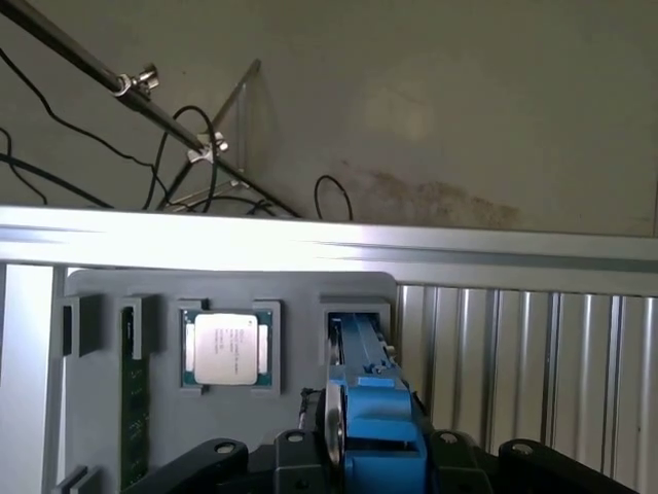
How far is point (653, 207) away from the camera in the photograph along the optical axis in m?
1.093

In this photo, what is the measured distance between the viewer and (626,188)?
1.096m

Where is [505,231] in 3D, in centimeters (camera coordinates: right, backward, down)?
(11.4, -26.1, -1.3)

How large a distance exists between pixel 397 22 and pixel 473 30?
0.698 feet

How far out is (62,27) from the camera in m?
1.112

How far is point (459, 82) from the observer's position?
110.8 centimetres

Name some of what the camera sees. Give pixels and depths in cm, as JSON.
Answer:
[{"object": "green memory stick", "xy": [132, 411], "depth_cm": 23.4}, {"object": "ribbed aluminium table", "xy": [514, 349], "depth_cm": 26.2}, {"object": "beige wall", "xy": [463, 103], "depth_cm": 110.7}, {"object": "grey fixture", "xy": [298, 297], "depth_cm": 25.1}, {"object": "square processor chip", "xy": [226, 347], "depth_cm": 23.7}]

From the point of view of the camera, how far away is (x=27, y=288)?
0.854 ft

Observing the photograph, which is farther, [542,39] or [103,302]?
[542,39]

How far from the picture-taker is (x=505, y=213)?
1.096 m

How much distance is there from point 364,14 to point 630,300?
1.096 meters

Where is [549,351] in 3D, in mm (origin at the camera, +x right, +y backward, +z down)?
(144, -262, 65)

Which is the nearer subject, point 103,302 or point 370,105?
point 103,302

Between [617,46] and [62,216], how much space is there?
1401mm

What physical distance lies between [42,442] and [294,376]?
17.1cm

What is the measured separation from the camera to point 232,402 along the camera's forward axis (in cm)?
25.2

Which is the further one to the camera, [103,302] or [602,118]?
[602,118]

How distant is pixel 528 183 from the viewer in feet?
3.607
